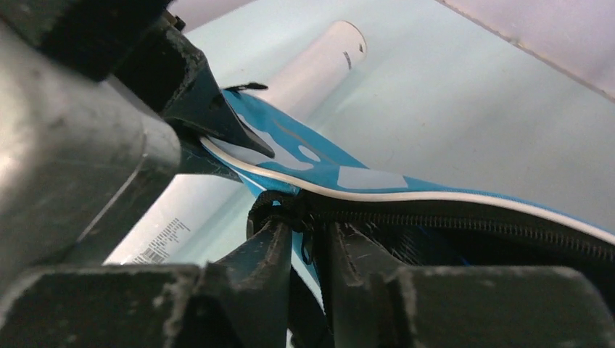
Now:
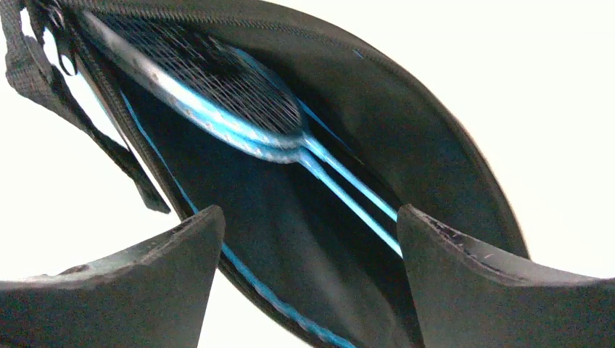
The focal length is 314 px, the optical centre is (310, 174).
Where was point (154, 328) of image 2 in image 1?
on the gripper
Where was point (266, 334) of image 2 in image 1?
out of view
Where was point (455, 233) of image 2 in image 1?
on the gripper
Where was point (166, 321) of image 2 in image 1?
on the gripper
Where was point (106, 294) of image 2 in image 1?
on the gripper
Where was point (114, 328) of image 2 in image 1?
on the gripper
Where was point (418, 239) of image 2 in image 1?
on the gripper
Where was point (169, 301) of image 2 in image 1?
on the gripper
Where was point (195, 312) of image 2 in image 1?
on the gripper
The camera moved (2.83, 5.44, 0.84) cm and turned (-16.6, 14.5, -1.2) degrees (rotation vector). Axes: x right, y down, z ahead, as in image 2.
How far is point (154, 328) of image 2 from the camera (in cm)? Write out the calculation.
Match in image 1: it moves with the camera, so can't triangulate
Depth by eye ~ 8.4 cm
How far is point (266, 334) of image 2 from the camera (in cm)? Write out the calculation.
Match in image 1: out of view, so can't triangulate
Depth by eye ~ 27.6 cm
